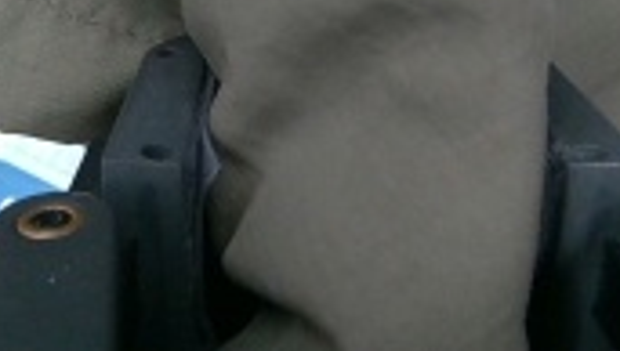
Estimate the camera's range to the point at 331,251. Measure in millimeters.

80 millimeters.

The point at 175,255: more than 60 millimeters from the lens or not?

Yep.

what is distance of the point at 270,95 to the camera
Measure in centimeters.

8.3 centimeters.

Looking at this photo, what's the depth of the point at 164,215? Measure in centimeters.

8.1 centimeters.

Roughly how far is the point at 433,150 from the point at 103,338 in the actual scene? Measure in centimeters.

3.7 centimeters.

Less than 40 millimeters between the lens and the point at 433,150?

Nope.

